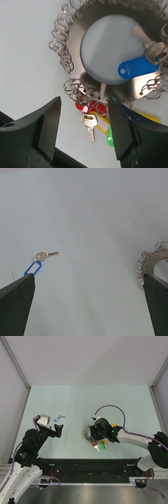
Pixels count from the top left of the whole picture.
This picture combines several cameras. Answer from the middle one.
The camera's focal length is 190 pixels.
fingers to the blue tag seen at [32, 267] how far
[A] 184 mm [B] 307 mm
[B] 307 mm
